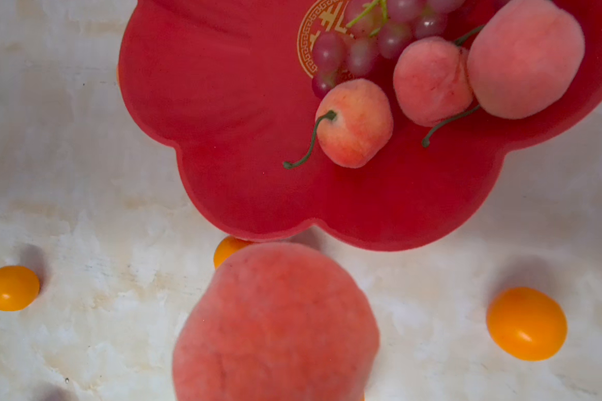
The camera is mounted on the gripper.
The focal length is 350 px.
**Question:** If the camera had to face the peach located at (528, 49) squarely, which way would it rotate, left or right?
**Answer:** right

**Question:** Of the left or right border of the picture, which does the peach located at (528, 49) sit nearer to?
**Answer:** right

